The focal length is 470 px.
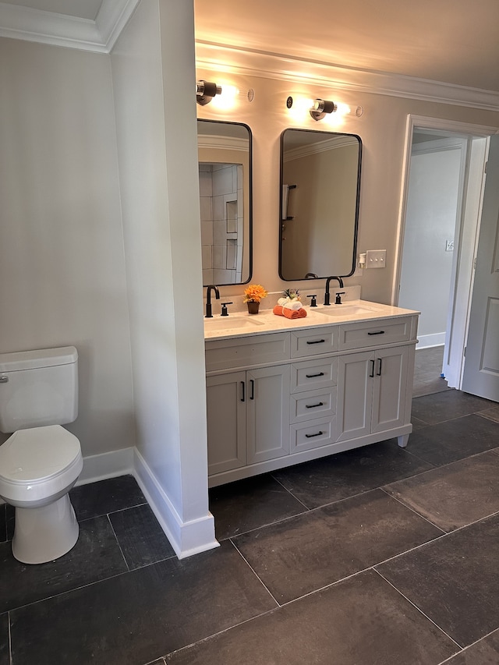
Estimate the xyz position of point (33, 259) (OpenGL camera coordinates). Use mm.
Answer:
(-1047, 356, -2279)

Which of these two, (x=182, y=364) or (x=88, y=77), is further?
(x=88, y=77)

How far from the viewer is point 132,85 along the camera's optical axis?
1977mm

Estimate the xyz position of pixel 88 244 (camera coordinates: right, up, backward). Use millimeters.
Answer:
(-818, 447, -2383)

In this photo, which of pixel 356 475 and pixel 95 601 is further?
pixel 356 475

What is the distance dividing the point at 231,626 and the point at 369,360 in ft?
5.18

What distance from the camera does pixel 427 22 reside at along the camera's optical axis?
2.22 meters

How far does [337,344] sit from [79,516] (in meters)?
1.59

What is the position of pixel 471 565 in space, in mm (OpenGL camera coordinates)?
(933, -981, -1975)

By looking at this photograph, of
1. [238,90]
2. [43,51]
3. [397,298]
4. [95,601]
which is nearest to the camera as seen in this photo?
[95,601]

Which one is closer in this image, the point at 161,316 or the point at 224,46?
the point at 161,316

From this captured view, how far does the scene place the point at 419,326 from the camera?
5.12m

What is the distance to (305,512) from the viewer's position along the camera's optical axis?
232 cm

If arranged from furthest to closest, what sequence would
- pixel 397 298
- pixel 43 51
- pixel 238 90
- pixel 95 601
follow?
pixel 397 298
pixel 238 90
pixel 43 51
pixel 95 601

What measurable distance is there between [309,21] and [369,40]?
1.35 feet

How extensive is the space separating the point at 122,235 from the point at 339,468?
1.79 m

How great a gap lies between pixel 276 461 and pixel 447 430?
1429 millimetres

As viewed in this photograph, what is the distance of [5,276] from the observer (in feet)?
7.34

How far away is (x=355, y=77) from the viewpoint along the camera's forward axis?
9.55 ft

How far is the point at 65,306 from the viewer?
2.39 metres

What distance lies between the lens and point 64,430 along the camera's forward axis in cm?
223

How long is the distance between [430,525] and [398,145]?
2.42 meters

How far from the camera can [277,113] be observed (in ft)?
9.10
